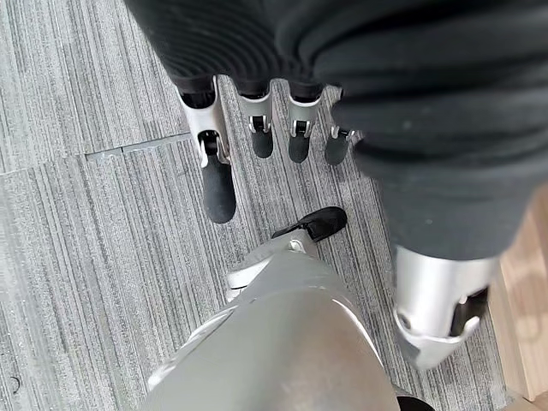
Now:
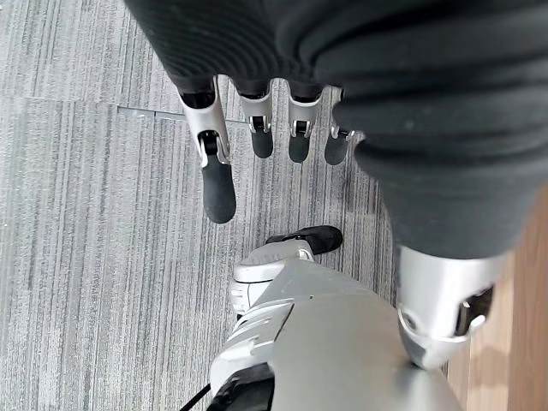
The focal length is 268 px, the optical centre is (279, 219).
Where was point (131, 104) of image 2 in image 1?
[96, 147]
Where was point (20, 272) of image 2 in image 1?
[52, 339]
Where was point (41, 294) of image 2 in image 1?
[78, 353]
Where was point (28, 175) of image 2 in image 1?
[27, 248]
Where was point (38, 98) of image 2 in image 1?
[9, 173]
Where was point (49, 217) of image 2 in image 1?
[60, 280]
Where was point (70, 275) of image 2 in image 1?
[98, 327]
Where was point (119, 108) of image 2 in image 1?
[86, 155]
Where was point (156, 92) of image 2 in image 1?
[116, 128]
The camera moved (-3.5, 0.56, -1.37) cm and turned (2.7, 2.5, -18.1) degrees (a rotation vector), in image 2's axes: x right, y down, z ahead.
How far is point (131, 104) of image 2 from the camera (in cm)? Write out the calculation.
In image 1: (96, 147)
Lens distortion: small
Without the rotation = (96, 147) rotated by (-2.7, -2.5, 18.1) degrees = (112, 103)
Parallax in x = 112 - 131 = -19 px
Pixels from centre = 112 - 279 = -167 px
Depth = (focal length × move right - pixels from centre × move ahead) / parallax = (268 × (-3.5) - (-167) × (-1.37)) / (-19) = (-938 - 228.79) / (-19) = -1166.79 / (-19) = 61.4 cm
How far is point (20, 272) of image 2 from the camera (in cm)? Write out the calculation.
In image 1: (52, 339)
Lens distortion: small
Without the rotation = (52, 339) rotated by (-2.7, -2.5, 18.1) degrees = (-3, 276)
Parallax in x = -3 - 20 = -23 px
Pixels from centre = -3 - 279 = -282 px
Depth = (focal length × move right - pixels from centre × move ahead) / parallax = (268 × (-3.5) - (-282) × (-1.37)) / (-23) = (-938 - 386.34) / (-23) = -1324.34 / (-23) = 57.6 cm
